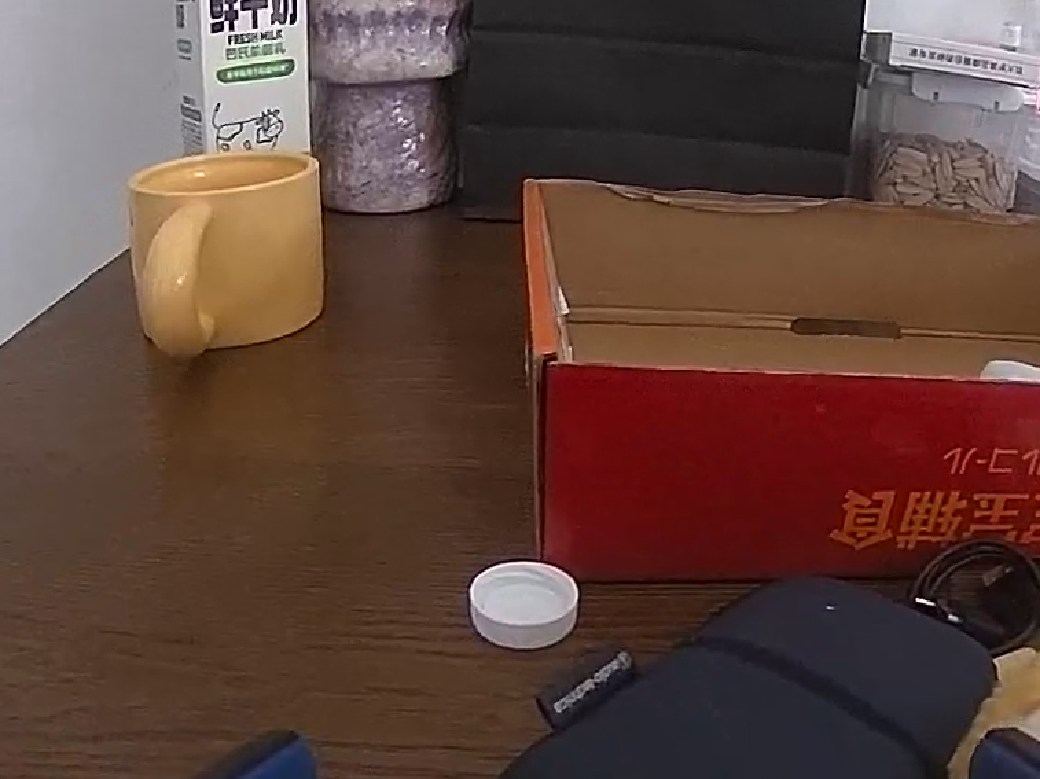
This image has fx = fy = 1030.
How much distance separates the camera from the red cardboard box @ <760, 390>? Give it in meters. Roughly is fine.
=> Somewhere near 0.27 meters.
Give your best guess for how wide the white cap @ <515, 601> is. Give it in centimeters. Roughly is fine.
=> Around 3 centimeters, I'd say.
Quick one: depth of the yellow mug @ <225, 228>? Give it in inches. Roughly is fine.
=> It's roughly 16 inches from the lens.
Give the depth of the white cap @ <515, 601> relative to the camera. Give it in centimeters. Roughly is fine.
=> 28 centimeters or so.
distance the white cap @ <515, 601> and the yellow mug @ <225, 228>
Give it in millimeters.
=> 248 millimeters or so.
